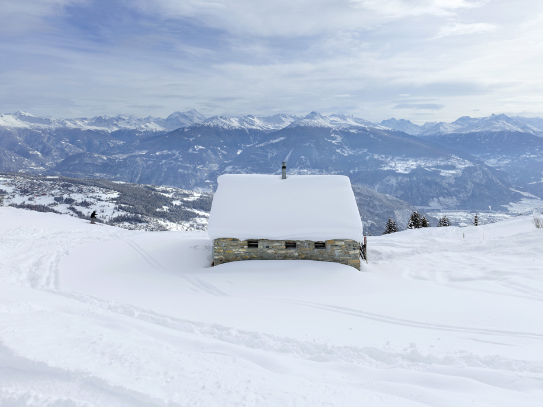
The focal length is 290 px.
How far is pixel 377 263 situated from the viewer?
18714 millimetres

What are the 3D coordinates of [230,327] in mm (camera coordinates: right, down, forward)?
(-1260, 3732, 8659)

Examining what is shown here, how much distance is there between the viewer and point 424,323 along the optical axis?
9644 mm

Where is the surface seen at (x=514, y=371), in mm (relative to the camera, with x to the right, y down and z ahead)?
(5643, 3904, 6689)

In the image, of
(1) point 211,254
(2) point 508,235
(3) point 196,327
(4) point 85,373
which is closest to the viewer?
(4) point 85,373

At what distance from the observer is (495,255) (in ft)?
63.3

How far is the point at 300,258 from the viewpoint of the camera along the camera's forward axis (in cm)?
1702

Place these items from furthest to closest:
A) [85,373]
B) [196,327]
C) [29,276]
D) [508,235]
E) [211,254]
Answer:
1. [508,235]
2. [211,254]
3. [29,276]
4. [196,327]
5. [85,373]

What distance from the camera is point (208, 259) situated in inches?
717

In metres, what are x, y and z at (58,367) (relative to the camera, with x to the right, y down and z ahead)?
(-3.97, 3.06, 5.34)

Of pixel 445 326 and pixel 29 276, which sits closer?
pixel 445 326

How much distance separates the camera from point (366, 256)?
64.3ft

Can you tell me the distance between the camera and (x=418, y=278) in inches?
612

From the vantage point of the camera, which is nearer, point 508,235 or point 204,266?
point 204,266

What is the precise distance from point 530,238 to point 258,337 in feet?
78.6

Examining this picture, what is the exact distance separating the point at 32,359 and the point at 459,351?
32.1 feet

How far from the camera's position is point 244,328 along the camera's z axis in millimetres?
8590

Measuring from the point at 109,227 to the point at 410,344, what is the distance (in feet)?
98.6

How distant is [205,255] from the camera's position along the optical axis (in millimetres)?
18702

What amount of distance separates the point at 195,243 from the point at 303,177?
935cm

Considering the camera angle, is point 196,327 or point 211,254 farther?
point 211,254

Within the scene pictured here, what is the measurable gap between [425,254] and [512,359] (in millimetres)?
13932

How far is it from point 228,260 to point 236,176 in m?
6.43
